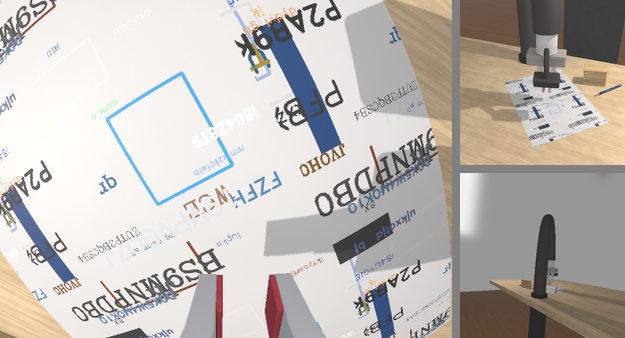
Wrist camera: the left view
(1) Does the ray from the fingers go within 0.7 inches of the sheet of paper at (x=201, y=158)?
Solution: nope
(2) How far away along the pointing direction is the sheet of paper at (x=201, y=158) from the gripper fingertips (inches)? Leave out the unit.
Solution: 1.2
